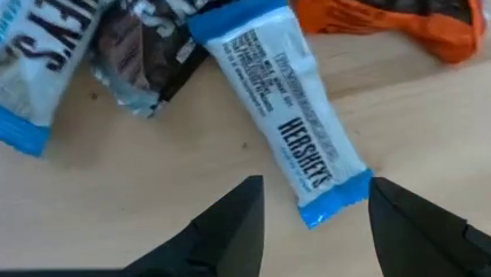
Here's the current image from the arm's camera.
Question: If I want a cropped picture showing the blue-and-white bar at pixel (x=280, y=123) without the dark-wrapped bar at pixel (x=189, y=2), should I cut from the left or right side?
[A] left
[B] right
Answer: A

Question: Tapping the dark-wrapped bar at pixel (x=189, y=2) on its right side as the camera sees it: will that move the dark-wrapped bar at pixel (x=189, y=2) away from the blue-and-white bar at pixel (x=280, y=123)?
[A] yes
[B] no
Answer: A

